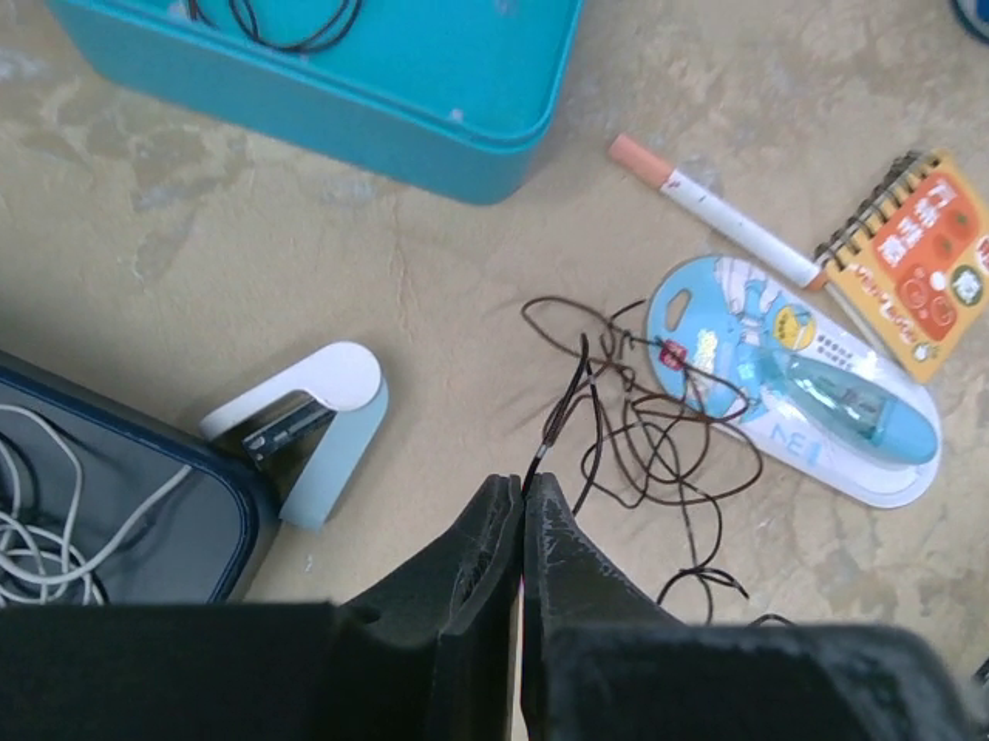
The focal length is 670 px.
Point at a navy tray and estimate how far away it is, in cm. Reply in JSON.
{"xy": [187, 556], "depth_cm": 24.0}
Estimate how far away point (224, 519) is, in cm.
24.4
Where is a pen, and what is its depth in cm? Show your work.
Location: (662, 176)
Endpoints: (614, 143), (822, 284)
Size in pixels = √((822 - 614)² + (284 - 143)²) = 251 px
True size ≈ 12.1 cm
Depth = focal length · true size / size in pixels = 670 · 12.1 / 251 = 32.3 cm
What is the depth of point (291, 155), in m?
0.28
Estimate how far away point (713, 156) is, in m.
0.33
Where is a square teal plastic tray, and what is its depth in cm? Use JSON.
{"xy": [465, 70], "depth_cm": 29.7}
